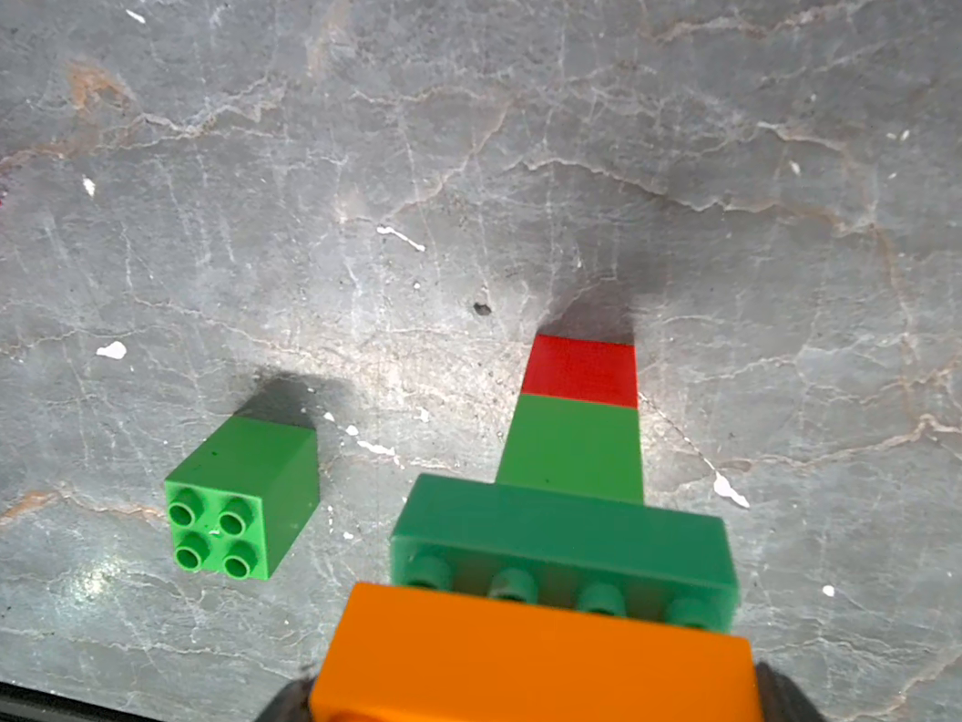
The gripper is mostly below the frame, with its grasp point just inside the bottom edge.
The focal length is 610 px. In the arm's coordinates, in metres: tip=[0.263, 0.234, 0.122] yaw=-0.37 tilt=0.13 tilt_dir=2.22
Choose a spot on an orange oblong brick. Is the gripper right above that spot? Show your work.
Orange oblong brick: at (537, 696)
Spot straight below the gripper: (542, 711)
Error right in the picture ≈ 0.000 m
Error up in the picture ≈ 0.011 m
Picture right, in the arm's axes = (cos(yaw), sin(yaw)) = (cos(-0.37), sin(-0.37)) = (0.932, -0.362)
Picture up, in the arm's axes = (-sin(yaw), cos(yaw)) = (0.362, 0.932)
Move = error right × picture right + error up × picture up = 0.000 × (0.932, -0.362) + 0.011 × (0.362, 0.932) = (0.004, 0.010) m
Goal = tip + move = (0.263, 0.234) + (0.004, 0.010) = (0.267, 0.244) m
Length of the move = √(0.004² + 0.010²) = 0.011 m
Lined up (within 0.02 m)? 0.011 < 0.02, so yes
